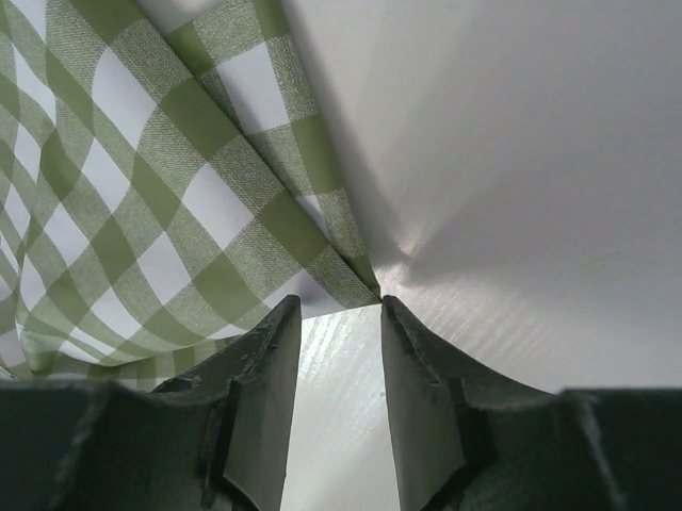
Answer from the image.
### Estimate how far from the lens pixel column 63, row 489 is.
29 mm

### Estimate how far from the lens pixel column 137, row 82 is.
115 mm

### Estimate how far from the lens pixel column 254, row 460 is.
71 mm

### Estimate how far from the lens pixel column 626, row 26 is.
90 mm

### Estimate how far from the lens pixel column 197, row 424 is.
45 mm

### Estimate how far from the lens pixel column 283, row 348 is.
106 mm

